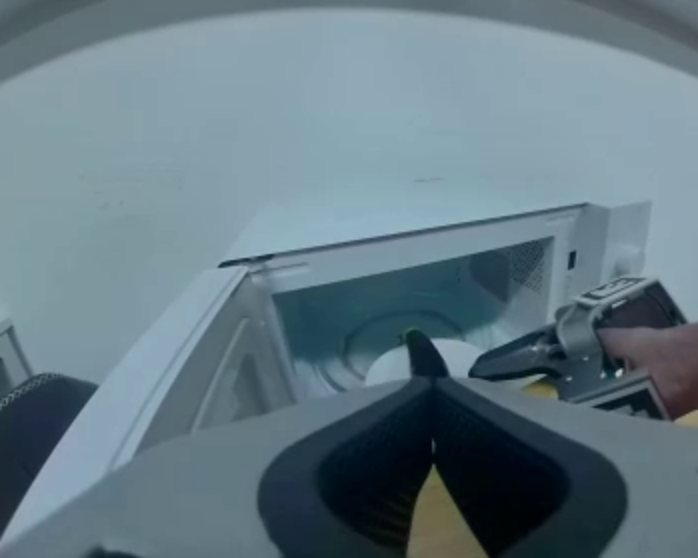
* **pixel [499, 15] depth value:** 42.3 cm
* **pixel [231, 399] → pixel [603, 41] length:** 94.9 cm
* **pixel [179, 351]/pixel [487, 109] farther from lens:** pixel [487, 109]
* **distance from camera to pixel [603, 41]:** 41.9 cm
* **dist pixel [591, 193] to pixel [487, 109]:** 36.0 cm
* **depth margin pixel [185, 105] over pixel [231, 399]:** 33.8 cm
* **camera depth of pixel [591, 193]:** 56.8 cm
